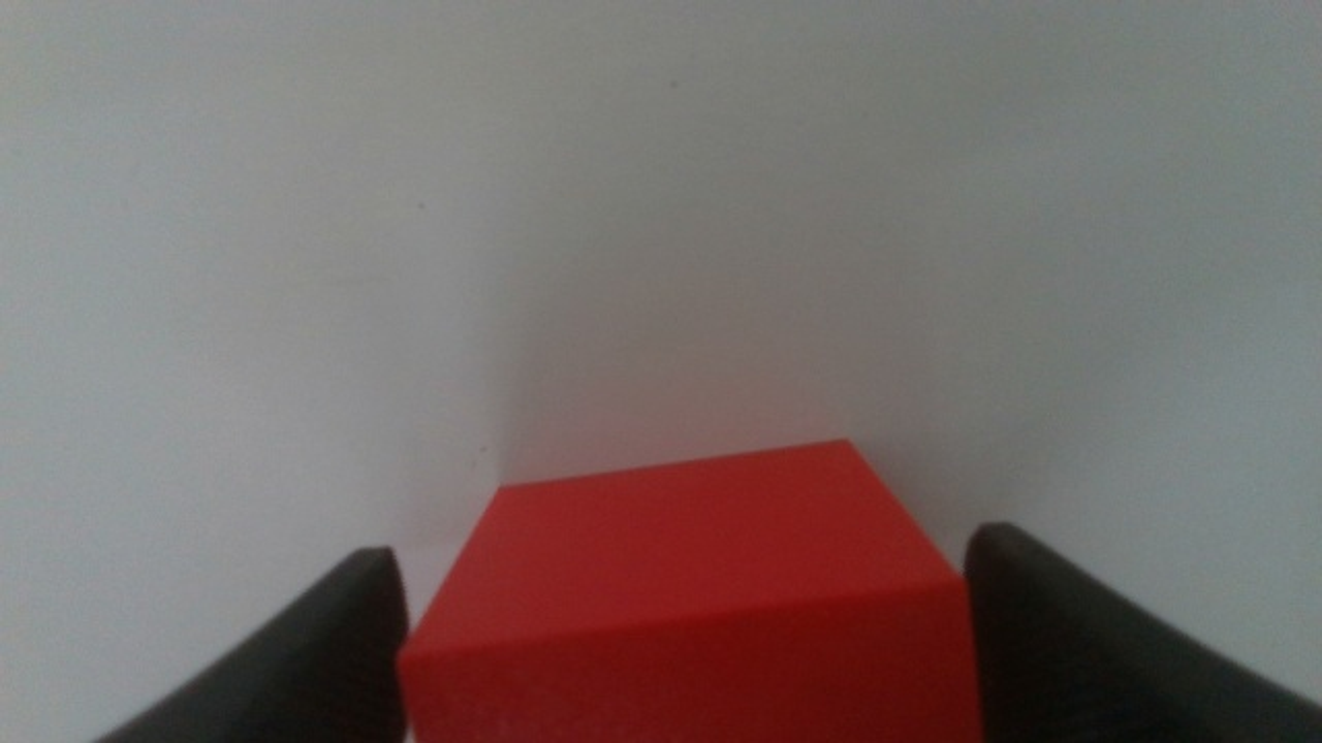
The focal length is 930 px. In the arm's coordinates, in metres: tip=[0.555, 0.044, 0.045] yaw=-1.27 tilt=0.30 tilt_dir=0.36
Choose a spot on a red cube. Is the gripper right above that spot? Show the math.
Red cube: at (713, 599)
Going straight down, the gripper lands at: (700, 600)
Error right in the image ≈ 0.001 m
Error up in the image ≈ 0.008 m
Image right, in the arm's axes = (cos(yaw), sin(yaw)) = (cos(-1.27), sin(-1.27)) = (0.296, -0.955)
Image up, in the arm's axes = (-sin(yaw), cos(yaw)) = (0.955, 0.296)
Move = error right * image right + error up * image up = 0.001 * (0.296, -0.955) + 0.008 * (0.955, 0.296) = (0.008, 0.001) m
New position = tip + move = (0.555, 0.044) + (0.008, 0.001) = (0.563, 0.045) m
Length of the move = sqrt(0.008^2 + 0.001^2) = 0.008 m
Lined up (within 0.02 m)? 0.008 < 0.02, so yes
